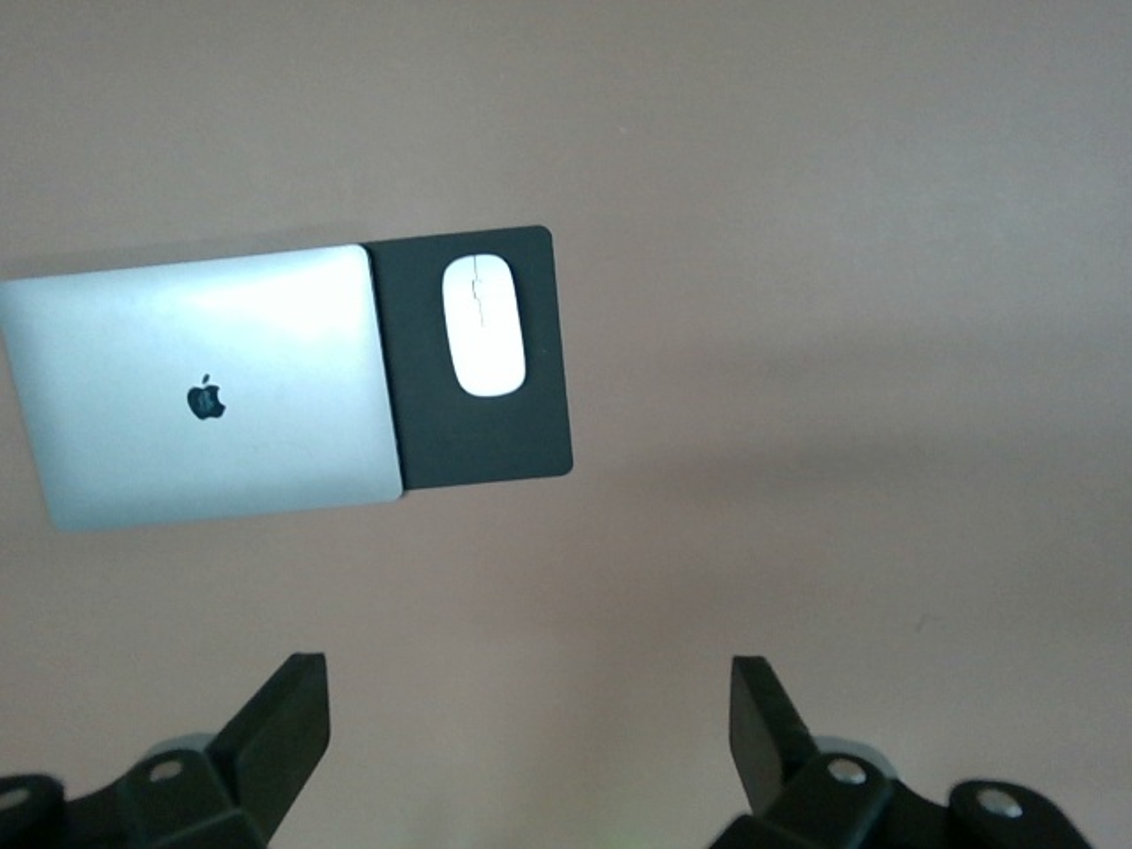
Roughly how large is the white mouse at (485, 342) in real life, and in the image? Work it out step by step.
True span ≈ 11.5 cm
Endpoints: (473, 255), (493, 396)
Span in pixels = √((493 − 473)² + (396 − 255)²) = 142 px
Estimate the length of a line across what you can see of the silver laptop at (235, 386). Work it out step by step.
True span ≈ 30.1 cm
Endpoints: (23, 409), (384, 371)
Span in pixels = √((384 − 23)² + (409 − 371)²) = 363 px
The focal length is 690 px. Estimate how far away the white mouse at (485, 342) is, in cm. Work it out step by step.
Depth = focal length × true span ÷ span in pixels = 690 × 11.5 ÷ 142 = 55.9 cm
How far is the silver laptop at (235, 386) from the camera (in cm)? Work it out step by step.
Depth = focal length × true span ÷ span in pixels = 690 × 30.1 ÷ 363 = 57.2 cm
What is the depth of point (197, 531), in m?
0.591
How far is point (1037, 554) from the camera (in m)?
0.613
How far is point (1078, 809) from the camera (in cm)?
66.3
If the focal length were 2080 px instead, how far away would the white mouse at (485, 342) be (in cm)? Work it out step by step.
Depth = focal length × true span ÷ span in pixels = 2080 × 11.5 ÷ 142 = 168.5 cm
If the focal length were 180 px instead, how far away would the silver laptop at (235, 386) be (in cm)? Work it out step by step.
Depth = focal length × true span ÷ span in pixels = 180 × 30.1 ÷ 363 = 14.9 cm
